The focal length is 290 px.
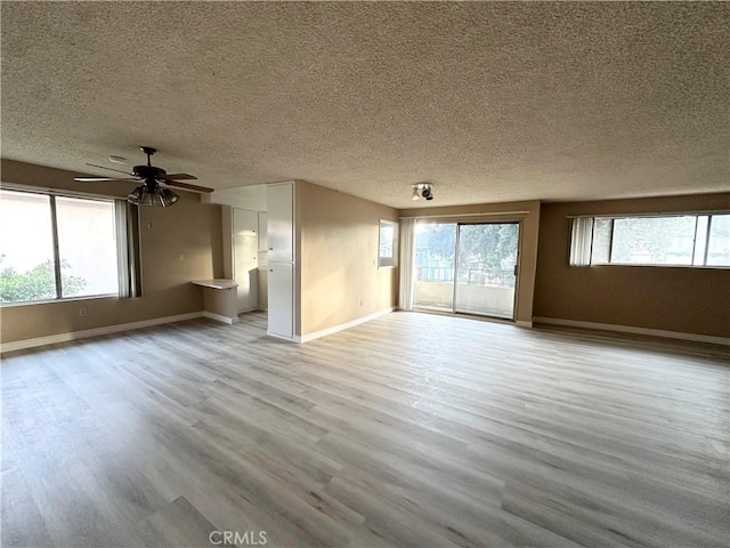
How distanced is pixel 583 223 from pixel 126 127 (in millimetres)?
6637

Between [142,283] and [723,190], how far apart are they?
908 cm

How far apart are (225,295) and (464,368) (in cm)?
426

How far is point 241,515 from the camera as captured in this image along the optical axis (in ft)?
4.96

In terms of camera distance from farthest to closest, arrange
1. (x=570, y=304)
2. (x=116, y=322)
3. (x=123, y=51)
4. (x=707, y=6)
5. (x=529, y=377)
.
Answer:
(x=570, y=304), (x=116, y=322), (x=529, y=377), (x=123, y=51), (x=707, y=6)

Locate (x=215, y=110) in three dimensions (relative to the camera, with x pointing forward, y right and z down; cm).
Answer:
(208, -106, -116)

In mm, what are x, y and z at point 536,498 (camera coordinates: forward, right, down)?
(1652, 969, 1265)

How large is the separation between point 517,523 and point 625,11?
7.72 feet

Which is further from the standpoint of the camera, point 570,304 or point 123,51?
point 570,304

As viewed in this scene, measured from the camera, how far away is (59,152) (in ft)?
10.4

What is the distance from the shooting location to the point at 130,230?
462cm

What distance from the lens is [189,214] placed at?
215 inches

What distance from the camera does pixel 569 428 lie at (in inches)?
90.4

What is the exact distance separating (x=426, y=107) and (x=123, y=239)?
4.95m

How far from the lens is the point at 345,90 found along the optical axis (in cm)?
180

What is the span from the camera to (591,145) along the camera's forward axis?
2.59m

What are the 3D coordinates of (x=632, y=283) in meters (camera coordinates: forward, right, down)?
(5.09, 4.65, 0.17)

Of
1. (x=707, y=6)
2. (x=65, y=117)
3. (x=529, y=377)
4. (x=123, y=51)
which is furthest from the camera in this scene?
(x=529, y=377)

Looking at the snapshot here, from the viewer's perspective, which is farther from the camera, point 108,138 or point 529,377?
point 529,377

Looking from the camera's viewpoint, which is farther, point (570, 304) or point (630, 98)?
point (570, 304)

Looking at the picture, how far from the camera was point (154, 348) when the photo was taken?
12.8 feet

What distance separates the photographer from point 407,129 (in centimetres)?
235

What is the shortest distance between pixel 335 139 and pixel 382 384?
2411 mm
